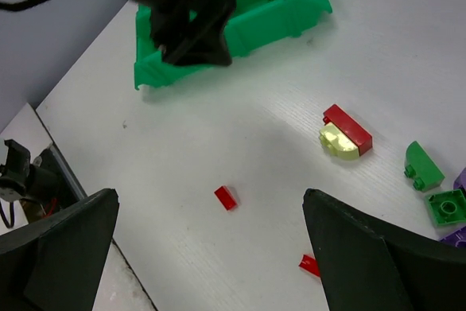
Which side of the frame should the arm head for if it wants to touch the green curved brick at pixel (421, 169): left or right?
Right
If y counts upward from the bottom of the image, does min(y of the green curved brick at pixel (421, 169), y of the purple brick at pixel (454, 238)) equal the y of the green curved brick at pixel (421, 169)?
No
